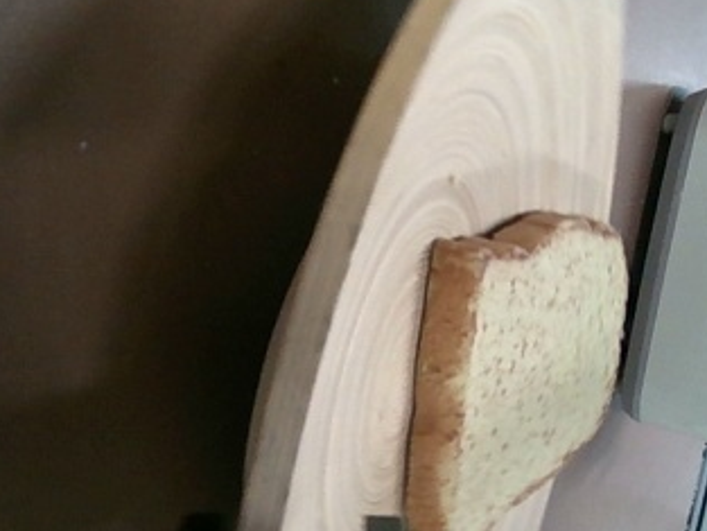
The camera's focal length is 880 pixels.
Query: Would you say pixel [71, 430] is behind pixel [635, 459], depth-wise, from the camera's view?
Result: no
Query: Which is closer to the camera if you compare pixel [50, 3] and pixel [649, 84]?
Result: pixel [50, 3]
Query: please estimate depth for pixel [147, 154]
Use centimeters.
Result: roughly 18.3 cm
Query: Checking: how far is pixel [635, 360] from my camera right now in centimeters?
Result: roughly 58.7 cm
Query: What distance is pixel [154, 172] from the camera at in centimeters?
Result: roughly 18.6 cm
